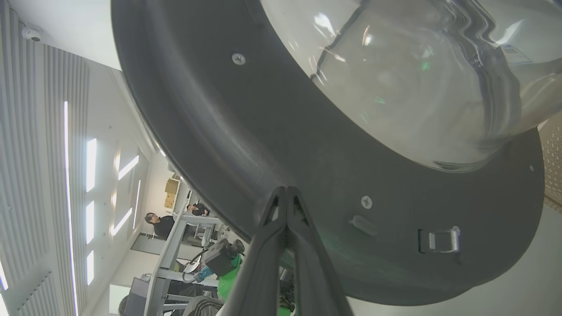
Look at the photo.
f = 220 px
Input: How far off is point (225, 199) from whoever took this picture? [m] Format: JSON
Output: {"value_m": 0.122}
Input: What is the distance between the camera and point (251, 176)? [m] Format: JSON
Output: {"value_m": 0.131}
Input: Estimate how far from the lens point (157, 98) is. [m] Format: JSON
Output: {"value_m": 0.125}
